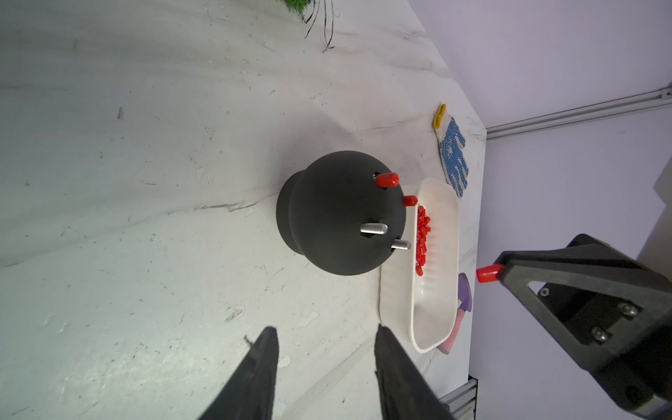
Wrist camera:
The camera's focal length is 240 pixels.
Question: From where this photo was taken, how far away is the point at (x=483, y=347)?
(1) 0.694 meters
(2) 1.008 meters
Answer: 1

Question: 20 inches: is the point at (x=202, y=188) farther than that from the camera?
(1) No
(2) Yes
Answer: 1

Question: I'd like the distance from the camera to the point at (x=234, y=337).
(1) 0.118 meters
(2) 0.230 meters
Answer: 2

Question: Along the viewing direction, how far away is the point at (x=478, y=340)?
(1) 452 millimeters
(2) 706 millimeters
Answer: 2

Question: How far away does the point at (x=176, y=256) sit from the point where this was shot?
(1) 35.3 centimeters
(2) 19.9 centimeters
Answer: 2

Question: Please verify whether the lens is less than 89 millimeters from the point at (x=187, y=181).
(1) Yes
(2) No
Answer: 2

